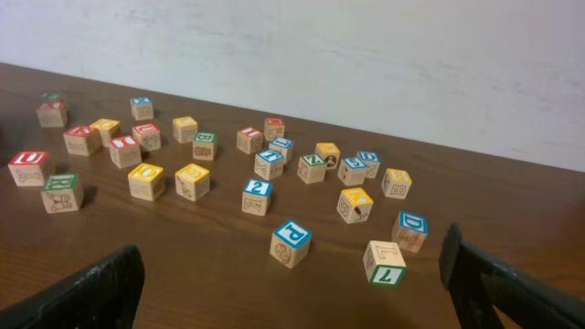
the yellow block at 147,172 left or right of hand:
left
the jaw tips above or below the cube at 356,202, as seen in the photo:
below
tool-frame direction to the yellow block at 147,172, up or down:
down
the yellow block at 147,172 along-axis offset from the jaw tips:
9.4 inches
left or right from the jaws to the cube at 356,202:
right
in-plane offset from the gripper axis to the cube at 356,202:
3.1 inches right; 4.8 inches down
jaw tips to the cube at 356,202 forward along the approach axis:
9.3 inches
